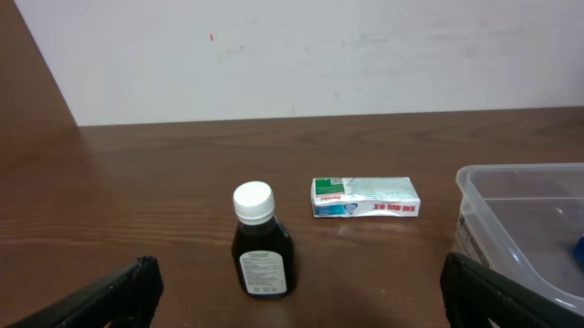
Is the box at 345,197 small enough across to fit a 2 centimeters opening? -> Nope.
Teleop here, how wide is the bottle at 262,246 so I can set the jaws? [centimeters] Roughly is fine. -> 5 centimeters.
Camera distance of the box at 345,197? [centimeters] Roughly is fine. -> 34 centimeters.
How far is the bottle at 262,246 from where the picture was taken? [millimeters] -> 232 millimeters.
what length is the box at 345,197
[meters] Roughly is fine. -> 0.12 meters.
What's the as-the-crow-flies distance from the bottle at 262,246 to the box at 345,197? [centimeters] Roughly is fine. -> 14 centimeters.
